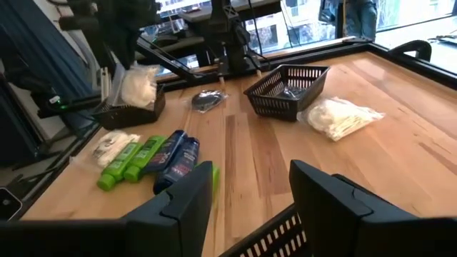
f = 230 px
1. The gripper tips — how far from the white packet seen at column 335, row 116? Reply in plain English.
About 29.7 centimeters straight-line.
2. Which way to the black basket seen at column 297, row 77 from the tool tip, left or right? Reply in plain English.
The answer is right.
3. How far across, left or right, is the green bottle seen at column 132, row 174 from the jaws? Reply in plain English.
My estimate is 16.3 centimeters left.
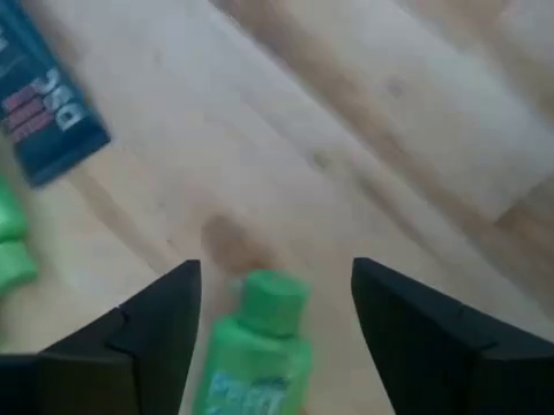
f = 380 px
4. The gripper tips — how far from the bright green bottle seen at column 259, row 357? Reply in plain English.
About 3.4 centimeters straight-line.
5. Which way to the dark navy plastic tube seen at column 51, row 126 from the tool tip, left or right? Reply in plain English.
The answer is left.
